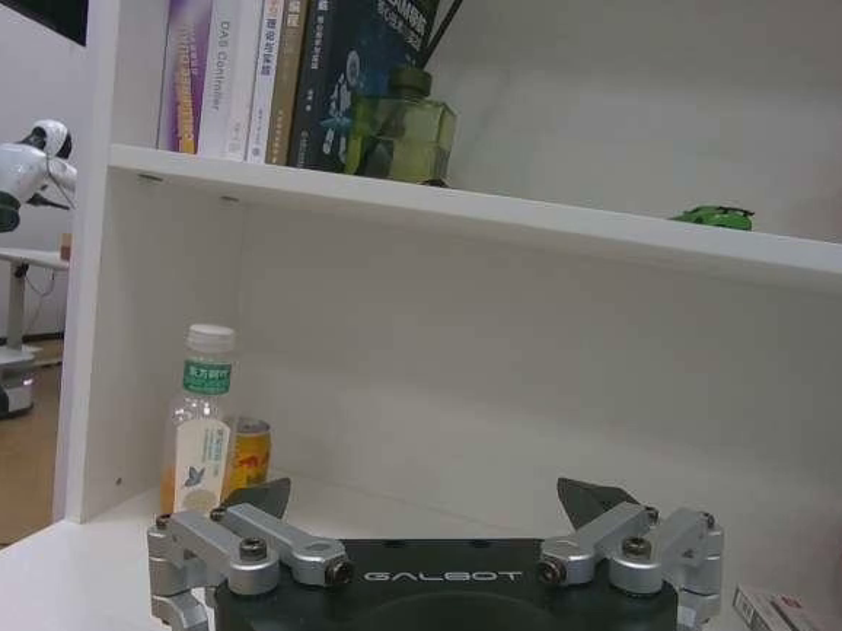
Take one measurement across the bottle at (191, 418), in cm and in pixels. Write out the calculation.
Real size ~ 5.2 cm
Opposite edges: (169, 417), (230, 421)
Size in the image = sqrt((230 - 169)**2 + (421 - 417)**2) = 61 px
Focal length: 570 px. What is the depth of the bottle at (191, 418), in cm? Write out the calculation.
Depth = focal length * real size / size in the image = 570 * 5.2 / 61 = 48.6 cm
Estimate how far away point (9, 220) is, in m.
2.573
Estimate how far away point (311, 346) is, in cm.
70.8
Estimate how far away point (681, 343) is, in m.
0.603
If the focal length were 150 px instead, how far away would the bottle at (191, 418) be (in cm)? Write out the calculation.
Depth = focal length * real size / size in the image = 150 * 5.2 / 61 = 12.8 cm
